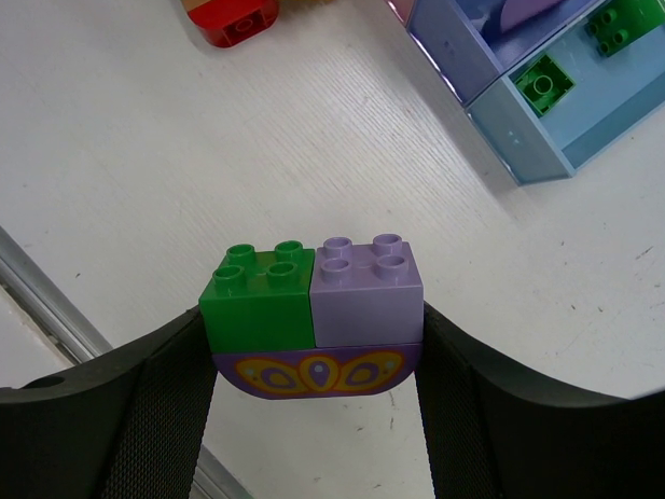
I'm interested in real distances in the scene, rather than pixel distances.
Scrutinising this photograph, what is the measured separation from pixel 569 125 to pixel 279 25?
23.3 cm

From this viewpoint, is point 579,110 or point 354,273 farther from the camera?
point 579,110

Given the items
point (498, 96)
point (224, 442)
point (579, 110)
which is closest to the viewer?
point (498, 96)

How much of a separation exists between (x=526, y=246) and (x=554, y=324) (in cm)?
6.8

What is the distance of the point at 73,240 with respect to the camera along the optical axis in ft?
1.091

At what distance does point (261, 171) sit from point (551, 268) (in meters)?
0.240

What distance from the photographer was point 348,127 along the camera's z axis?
0.325 meters

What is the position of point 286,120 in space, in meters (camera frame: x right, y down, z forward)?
(-0.035, -0.099, 0.325)

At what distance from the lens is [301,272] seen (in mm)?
128

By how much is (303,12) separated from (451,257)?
21.8cm

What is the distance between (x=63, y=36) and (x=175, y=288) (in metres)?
0.209

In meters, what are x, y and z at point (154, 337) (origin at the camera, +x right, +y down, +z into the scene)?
(-0.043, 0.022, 0.103)

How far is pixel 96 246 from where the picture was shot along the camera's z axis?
13.09 inches

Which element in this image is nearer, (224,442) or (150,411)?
(150,411)

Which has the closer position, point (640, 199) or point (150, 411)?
point (150, 411)

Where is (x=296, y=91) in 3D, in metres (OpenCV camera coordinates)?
(-0.027, -0.121, 0.324)

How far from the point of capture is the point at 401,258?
0.409ft

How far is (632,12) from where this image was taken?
0.922 feet

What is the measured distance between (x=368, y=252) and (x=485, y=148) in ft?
0.762

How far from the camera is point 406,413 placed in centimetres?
33.9

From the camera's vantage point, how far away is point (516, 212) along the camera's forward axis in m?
0.328

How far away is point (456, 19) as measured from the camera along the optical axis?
0.825 feet

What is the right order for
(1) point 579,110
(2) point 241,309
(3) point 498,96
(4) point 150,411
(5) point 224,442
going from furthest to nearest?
(5) point 224,442 > (1) point 579,110 > (3) point 498,96 > (2) point 241,309 > (4) point 150,411
